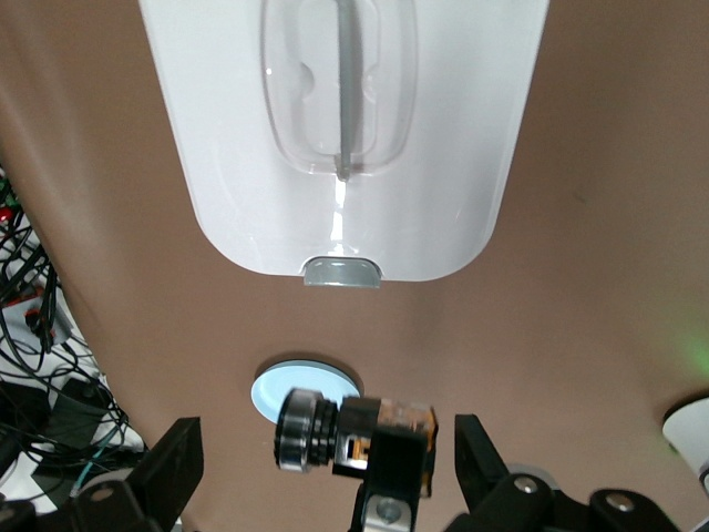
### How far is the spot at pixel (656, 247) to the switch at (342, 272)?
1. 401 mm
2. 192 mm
1. 401 mm

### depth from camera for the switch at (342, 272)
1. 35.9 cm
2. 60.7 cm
1. 35.9 cm

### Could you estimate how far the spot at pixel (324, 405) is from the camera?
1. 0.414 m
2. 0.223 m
2. 0.223 m

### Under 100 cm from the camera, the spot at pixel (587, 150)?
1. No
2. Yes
2. Yes

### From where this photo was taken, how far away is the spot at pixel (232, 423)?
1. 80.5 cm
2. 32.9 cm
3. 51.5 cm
1. 80.5 cm

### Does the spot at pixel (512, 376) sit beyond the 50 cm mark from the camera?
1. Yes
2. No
1. Yes

